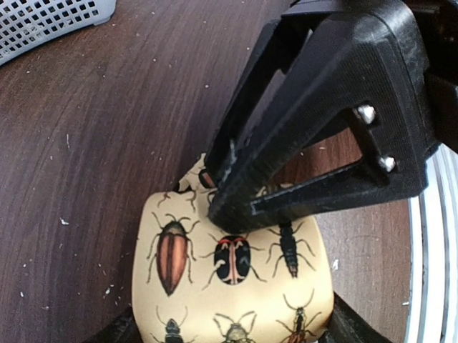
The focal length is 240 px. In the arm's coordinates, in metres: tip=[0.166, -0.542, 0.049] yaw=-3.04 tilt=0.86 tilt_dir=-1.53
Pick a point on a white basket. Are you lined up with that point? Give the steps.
White basket: pixel (53, 19)
Going straight down, the gripper lands at: (238, 301)
Offset right in the image ≈ -0.198 m
Offset up in the image ≈ 0.233 m
Image right, in the arm's axes = (cos(yaw), sin(yaw)) = (cos(-3.04), sin(-3.04)) = (-0.995, -0.101)
Image up, in the arm's axes = (-sin(yaw), cos(yaw)) = (0.101, -0.995)
Move = offset right · image right + offset up · image up = -0.198 · (-0.995, -0.101) + 0.233 · (0.101, -0.995) = (0.221, -0.212) m
Target = tip + move = (0.166, -0.542) + (0.221, -0.212) = (0.387, -0.754) m
Length of the move = √(0.221² + (-0.212)²) = 0.306 m
Lined up (within 0.02 m)? 0.306 ≥ 0.02, so no
